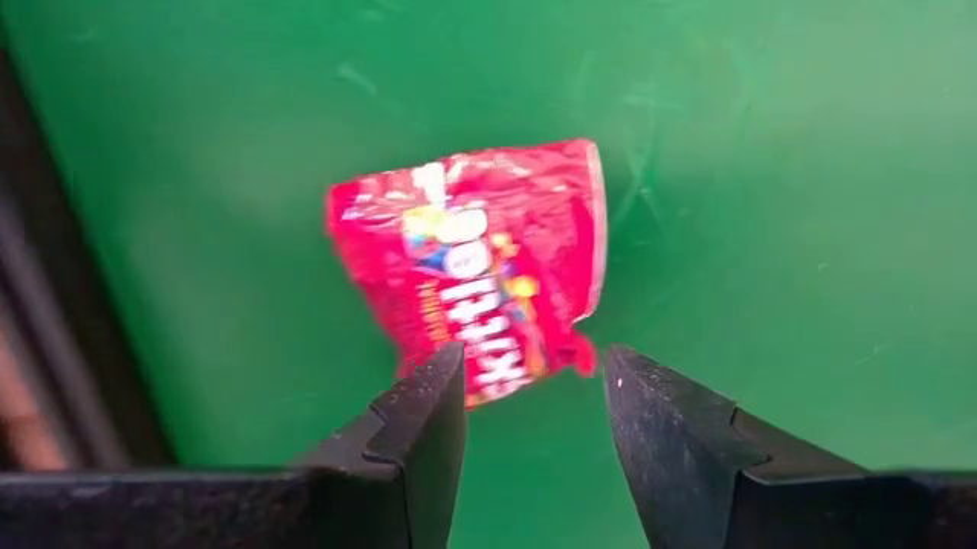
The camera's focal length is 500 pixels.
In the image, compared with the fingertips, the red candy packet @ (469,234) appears higher.
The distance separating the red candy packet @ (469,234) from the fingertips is 39 mm.
